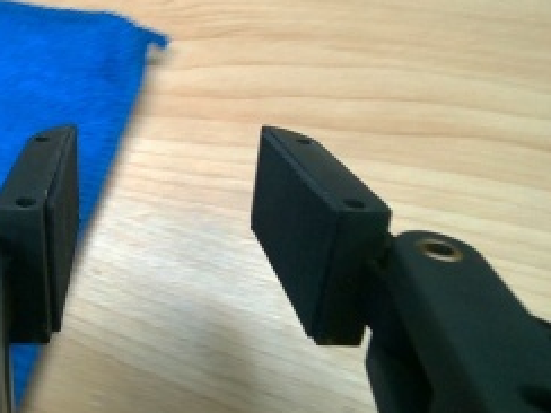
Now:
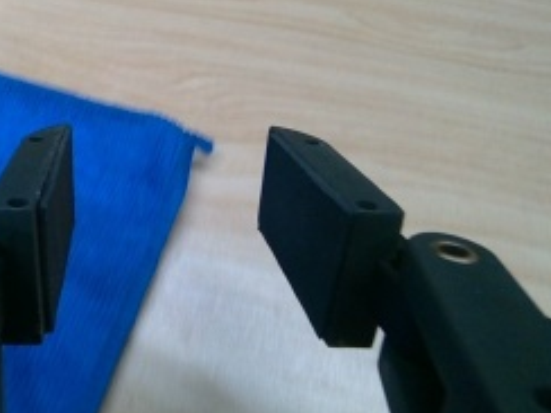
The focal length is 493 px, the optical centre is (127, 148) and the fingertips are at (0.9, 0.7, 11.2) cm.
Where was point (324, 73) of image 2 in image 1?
out of view
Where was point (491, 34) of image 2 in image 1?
out of view
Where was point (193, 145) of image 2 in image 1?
[147, 39]
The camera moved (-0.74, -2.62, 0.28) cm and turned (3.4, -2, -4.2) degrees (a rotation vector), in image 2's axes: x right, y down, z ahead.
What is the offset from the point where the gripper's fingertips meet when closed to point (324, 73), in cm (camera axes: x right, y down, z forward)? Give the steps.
Match in image 1: out of view, so can't triangulate
Estimated depth: about 21.1 cm
Right of the camera = (x - centre x) * depth / focal length = (324 - 127) * 21.1 / 493 = 8.4 cm
Down from the camera = (y - centre y) * depth / focal length = (73 - 148) * 21.1 / 493 = -3.2 cm
Offset = (right, down, depth) - fingertips = (8.4, -3.2, 21.1) - (0.9, 0.7, 11.2) = (7.5, -3.9, 9.9) cm
Would closing now pinch that exact spot? no
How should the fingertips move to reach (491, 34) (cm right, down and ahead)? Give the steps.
Match in image 1: out of view, so can't triangulate
Estimated depth: about 22.5 cm
Right of the camera: about 16.8 cm
Down from the camera: about -5.3 cm
Offset = (right, down, depth) - fingertips = (16.8, -5.3, 22.5) - (0.9, 0.7, 11.2) = (15.9, -6.0, 11.3) cm
Would closing now pinch that exact spot? no
